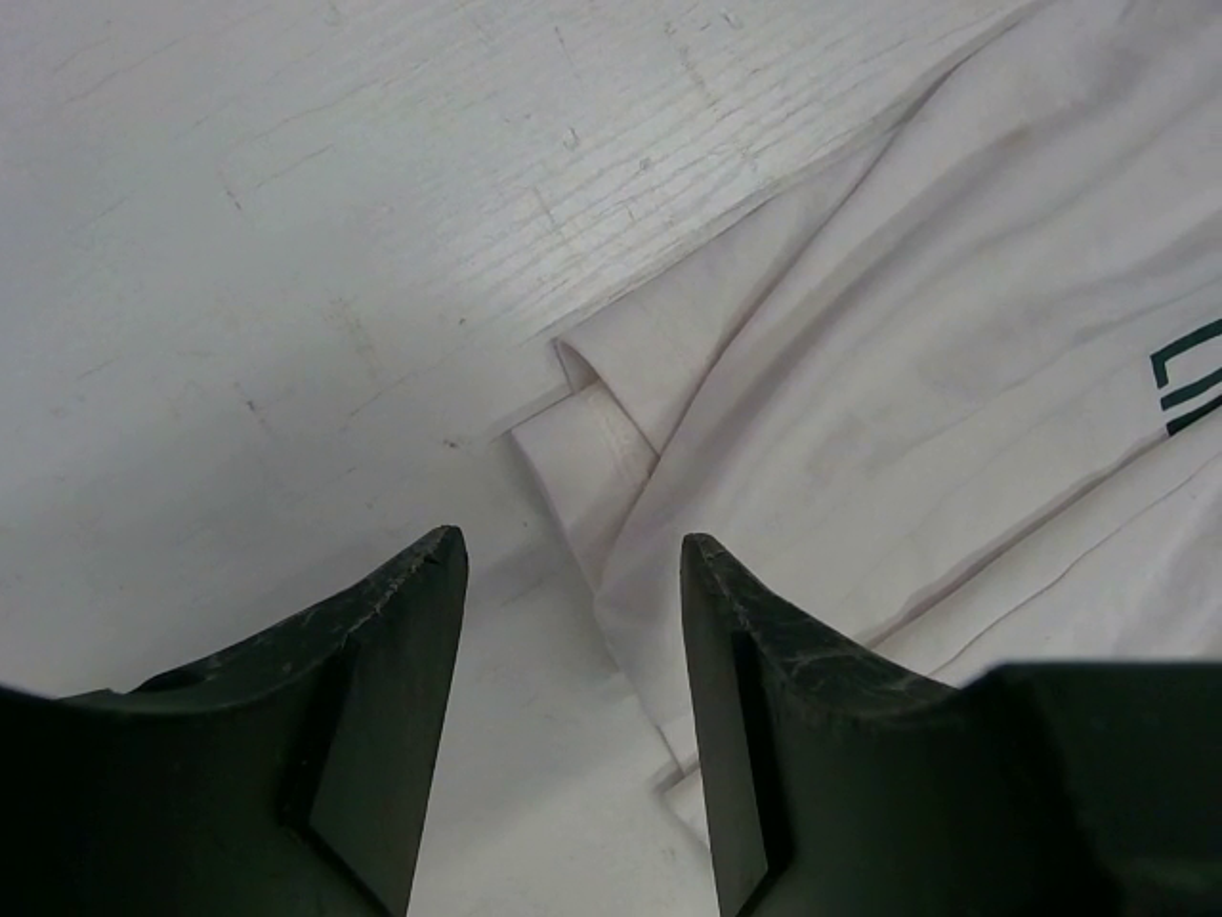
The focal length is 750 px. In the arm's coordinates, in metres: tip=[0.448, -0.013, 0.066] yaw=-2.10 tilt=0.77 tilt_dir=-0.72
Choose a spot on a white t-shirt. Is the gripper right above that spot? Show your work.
White t-shirt: pixel (917, 344)
Spot straight below the gripper: (544, 504)
Gap right in the picture: about 0.104 m
Gap up in the picture: about 0.042 m
Picture right, in the arm's axes = (cos(yaw), sin(yaw)) = (cos(-2.10), sin(-2.10)) = (-0.505, -0.863)
Picture up, in the arm's axes = (-sin(yaw), cos(yaw)) = (0.863, -0.505)
Move = gap right * picture right + gap up * picture up = 0.104 * (-0.505, -0.863) + 0.042 * (0.863, -0.505) = (-0.016, -0.111) m
Goal = tip + move = (0.448, -0.013) + (-0.016, -0.111) = (0.432, -0.124) m
Length of the move = sqrt((-0.016)^2 + (-0.111)^2) = 0.112 m
Lined up (within 0.02 m)? 0.112 >= 0.02, so no
